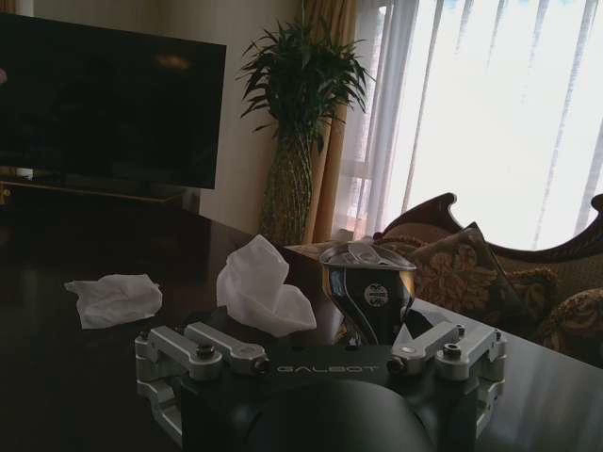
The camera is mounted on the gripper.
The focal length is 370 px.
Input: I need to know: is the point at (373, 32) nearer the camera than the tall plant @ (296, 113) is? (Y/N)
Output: N.
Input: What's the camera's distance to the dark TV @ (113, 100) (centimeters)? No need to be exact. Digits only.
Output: 229
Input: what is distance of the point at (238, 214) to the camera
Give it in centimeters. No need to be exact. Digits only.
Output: 298
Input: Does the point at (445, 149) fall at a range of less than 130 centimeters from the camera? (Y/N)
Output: N.
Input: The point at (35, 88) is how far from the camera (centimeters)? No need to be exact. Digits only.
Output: 224
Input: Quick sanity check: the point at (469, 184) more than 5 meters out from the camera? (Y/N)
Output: N.
